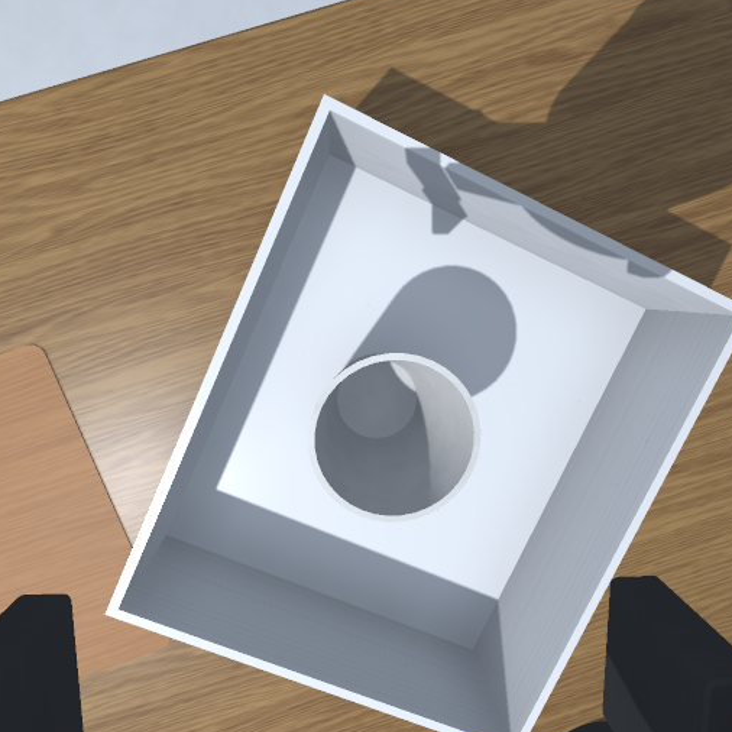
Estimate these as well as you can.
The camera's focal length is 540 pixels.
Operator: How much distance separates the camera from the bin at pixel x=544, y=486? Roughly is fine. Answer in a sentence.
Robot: The photo places the bin at pixel x=544, y=486 at a depth of 34 centimetres.
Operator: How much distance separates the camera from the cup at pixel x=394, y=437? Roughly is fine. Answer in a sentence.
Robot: The photo places the cup at pixel x=394, y=437 at a depth of 32 centimetres.
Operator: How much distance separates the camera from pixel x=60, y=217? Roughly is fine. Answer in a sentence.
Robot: The photo places pixel x=60, y=217 at a depth of 30 centimetres.
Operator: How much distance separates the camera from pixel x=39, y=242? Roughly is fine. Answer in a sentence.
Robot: The photo places pixel x=39, y=242 at a depth of 30 centimetres.
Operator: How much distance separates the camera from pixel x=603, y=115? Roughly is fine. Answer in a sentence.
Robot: The photo places pixel x=603, y=115 at a depth of 31 centimetres.
